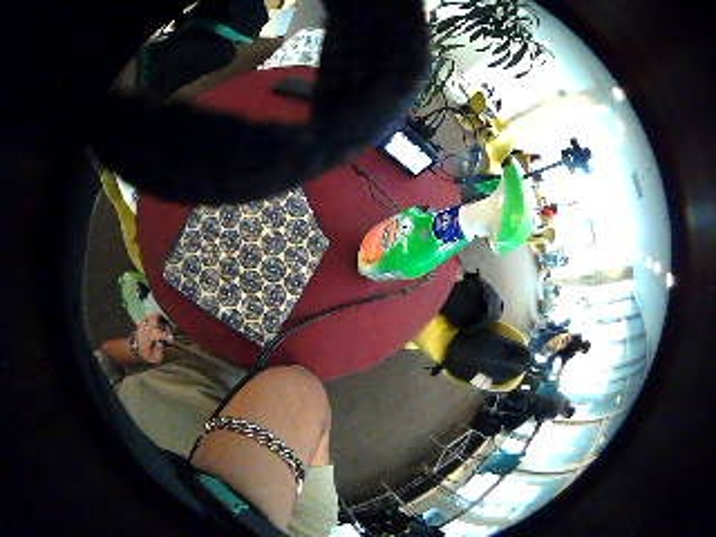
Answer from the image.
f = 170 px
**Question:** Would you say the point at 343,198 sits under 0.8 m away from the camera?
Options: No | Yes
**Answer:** Yes

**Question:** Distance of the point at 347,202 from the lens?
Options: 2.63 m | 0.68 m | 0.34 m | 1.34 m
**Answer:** 0.34 m

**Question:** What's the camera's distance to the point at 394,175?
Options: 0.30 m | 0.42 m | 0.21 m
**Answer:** 0.42 m

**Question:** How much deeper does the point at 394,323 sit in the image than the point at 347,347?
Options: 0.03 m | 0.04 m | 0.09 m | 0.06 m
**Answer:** 0.06 m

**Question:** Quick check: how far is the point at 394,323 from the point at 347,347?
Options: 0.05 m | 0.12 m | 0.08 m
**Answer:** 0.12 m

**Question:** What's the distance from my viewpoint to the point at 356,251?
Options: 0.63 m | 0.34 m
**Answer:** 0.34 m

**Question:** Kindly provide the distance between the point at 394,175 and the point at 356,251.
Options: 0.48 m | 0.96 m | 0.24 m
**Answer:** 0.24 m

